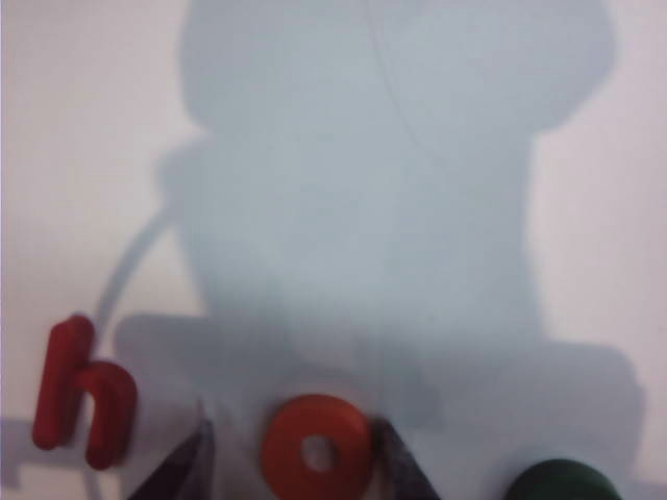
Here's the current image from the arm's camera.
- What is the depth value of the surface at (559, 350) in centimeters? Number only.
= 9.2
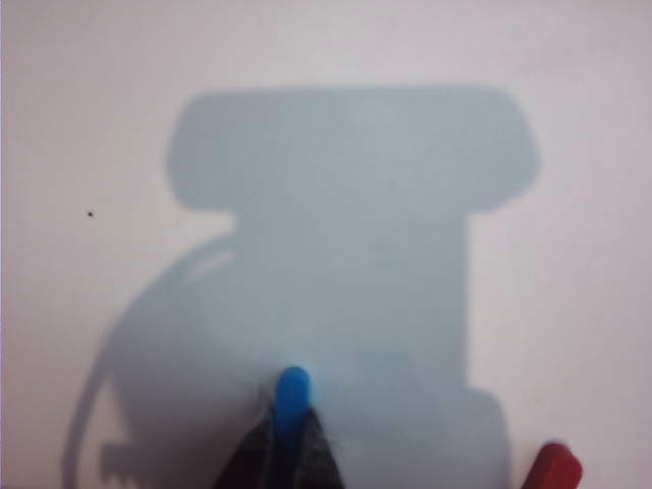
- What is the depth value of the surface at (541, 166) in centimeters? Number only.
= 8.4
